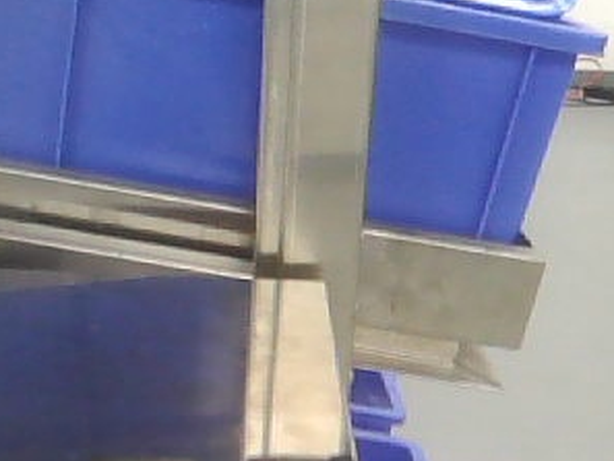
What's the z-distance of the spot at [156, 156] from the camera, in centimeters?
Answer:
about 67.2cm
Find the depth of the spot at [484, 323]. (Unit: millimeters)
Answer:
about 689mm
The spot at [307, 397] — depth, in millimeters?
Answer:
about 474mm
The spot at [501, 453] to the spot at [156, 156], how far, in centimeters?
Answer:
about 144.6cm
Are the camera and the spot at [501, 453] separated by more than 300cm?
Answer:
no
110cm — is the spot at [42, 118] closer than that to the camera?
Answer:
yes
